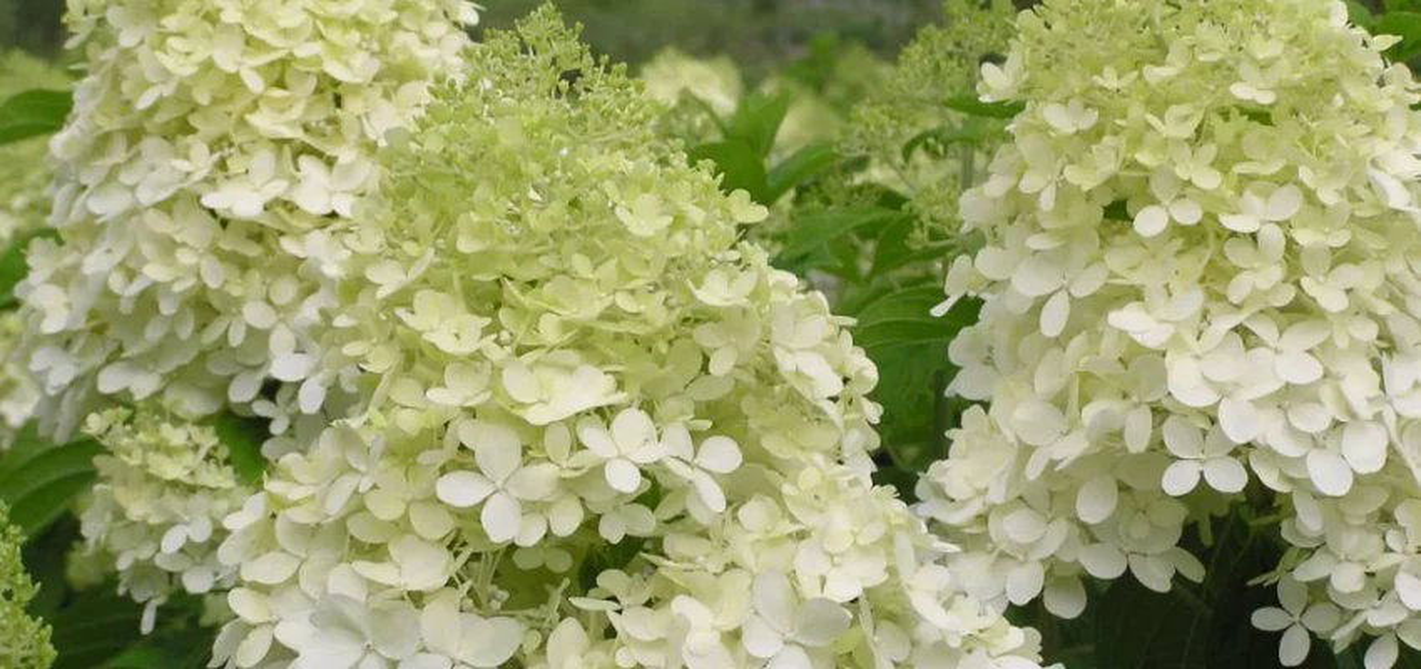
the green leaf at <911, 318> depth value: 87.2 cm.
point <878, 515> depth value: 70.1 cm.
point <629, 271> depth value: 69.4 cm.
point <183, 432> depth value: 89.9 cm.
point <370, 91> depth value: 90.8 cm.
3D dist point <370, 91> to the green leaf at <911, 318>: 20.0 cm.
